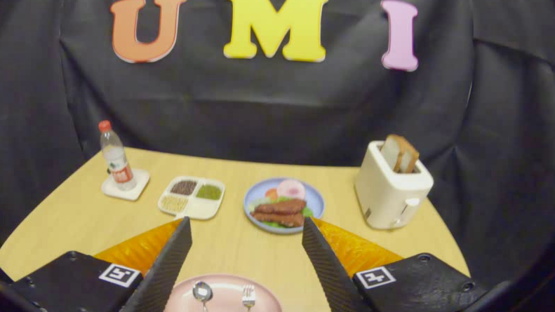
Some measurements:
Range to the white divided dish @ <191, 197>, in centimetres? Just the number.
54
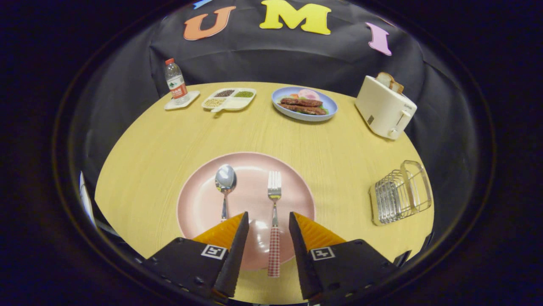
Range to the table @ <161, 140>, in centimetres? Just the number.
27
